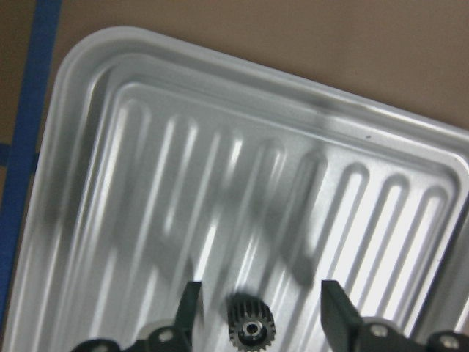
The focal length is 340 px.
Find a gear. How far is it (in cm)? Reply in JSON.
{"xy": [251, 325], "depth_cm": 15.7}
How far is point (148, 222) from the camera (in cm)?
15.3
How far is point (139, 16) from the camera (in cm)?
13.9
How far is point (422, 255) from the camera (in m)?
0.16
